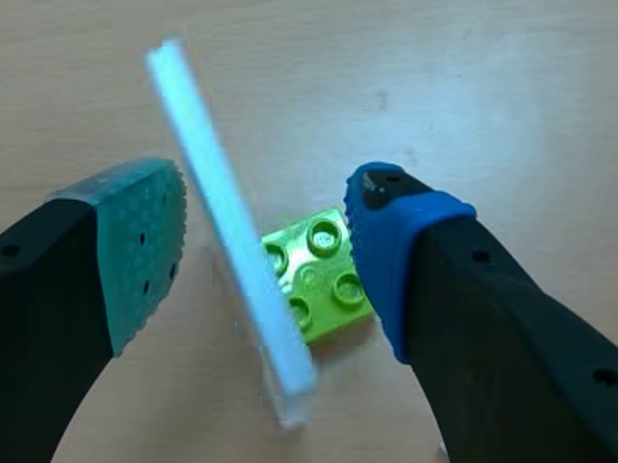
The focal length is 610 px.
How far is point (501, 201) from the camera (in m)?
0.202
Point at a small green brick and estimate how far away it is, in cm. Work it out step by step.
Pixel: (309, 256)
Opposite edges: (298, 221), (343, 327)
Size in pixels = √((343 - 298)² + (327 - 221)²) = 115 px
Actual size ≈ 3.2 cm
Distance = focal length · actual size / size in pixels = 610 · 3.2 / 115 = 17.0 cm
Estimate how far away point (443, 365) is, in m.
0.089
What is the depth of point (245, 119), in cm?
21.3
